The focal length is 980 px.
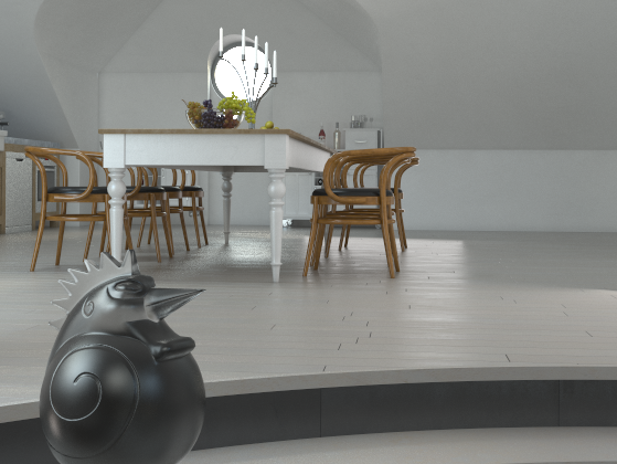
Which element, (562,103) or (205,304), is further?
(562,103)

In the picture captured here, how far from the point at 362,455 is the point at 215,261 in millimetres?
4052

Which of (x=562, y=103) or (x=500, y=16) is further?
(x=562, y=103)

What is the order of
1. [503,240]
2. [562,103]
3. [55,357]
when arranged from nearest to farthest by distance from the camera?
[55,357] < [503,240] < [562,103]

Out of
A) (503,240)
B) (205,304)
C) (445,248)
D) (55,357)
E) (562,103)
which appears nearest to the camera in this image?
(55,357)

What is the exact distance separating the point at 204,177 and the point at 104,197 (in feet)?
20.9

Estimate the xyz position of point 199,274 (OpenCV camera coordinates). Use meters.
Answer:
(-0.62, 0.24, 5.55)

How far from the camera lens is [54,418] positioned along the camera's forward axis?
1833mm

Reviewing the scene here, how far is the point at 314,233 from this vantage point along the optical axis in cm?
549

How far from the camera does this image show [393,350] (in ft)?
10.1

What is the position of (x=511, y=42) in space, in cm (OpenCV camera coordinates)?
(199, -186, 952)

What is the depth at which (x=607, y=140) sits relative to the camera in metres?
10.7

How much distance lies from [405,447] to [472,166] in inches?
339

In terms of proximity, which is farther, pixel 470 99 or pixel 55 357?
pixel 470 99

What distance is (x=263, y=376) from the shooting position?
2.66 m

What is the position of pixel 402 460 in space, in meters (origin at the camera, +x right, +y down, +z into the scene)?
(0.24, 0.57, 2.49)

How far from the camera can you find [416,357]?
2959 millimetres

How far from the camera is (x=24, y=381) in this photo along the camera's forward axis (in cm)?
256

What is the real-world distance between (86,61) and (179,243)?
3.96 meters

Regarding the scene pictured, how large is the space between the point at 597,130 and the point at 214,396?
28.8 feet

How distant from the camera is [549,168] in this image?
35.7 ft

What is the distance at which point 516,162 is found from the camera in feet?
35.8

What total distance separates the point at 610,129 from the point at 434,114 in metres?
1.91
